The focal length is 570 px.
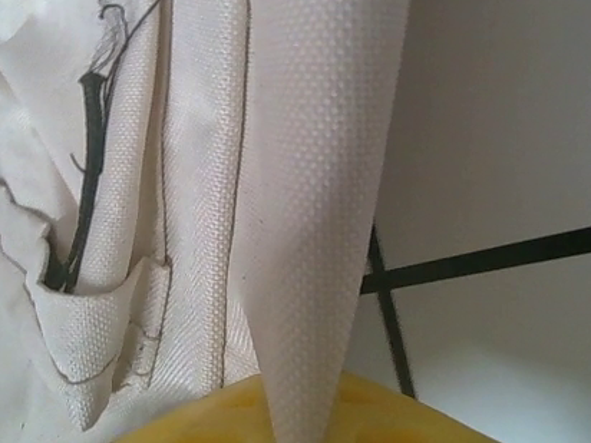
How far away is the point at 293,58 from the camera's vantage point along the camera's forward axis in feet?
0.223

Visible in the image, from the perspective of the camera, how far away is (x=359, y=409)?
0.077m

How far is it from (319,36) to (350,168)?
16mm

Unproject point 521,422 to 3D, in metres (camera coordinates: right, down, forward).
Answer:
(0.040, 0.035, 0.101)

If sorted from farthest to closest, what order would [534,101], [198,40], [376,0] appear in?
1. [198,40]
2. [534,101]
3. [376,0]

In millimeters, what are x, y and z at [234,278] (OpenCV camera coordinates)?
(-13, 12, 122)

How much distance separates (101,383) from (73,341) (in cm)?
1.3

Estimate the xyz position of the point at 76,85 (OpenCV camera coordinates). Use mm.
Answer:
(-62, -39, 158)

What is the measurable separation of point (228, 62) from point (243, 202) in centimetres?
2.9

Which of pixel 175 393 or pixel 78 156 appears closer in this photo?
pixel 175 393

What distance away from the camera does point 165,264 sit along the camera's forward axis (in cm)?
13.7

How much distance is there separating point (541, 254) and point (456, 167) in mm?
22

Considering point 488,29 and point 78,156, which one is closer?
point 488,29

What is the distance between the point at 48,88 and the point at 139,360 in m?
0.088

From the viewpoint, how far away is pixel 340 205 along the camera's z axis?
0.070 metres

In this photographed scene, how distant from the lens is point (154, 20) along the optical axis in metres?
0.124

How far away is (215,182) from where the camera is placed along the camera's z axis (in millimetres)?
119

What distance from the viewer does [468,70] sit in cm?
10.2

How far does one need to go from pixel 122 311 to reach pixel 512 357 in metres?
0.086

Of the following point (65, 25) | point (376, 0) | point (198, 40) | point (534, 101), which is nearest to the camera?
point (376, 0)

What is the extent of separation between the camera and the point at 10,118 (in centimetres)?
20.2

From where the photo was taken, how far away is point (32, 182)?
0.639ft

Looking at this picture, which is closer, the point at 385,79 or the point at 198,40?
the point at 385,79
